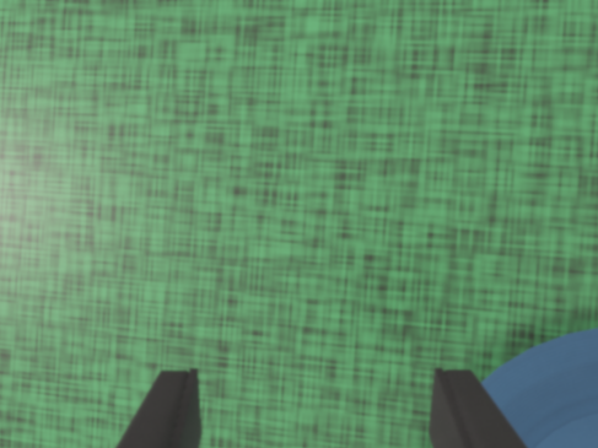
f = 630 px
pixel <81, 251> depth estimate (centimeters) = 28
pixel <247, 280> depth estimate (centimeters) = 26
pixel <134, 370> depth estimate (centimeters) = 27
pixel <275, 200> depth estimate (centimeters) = 26
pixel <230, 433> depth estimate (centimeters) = 27
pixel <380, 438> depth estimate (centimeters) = 25
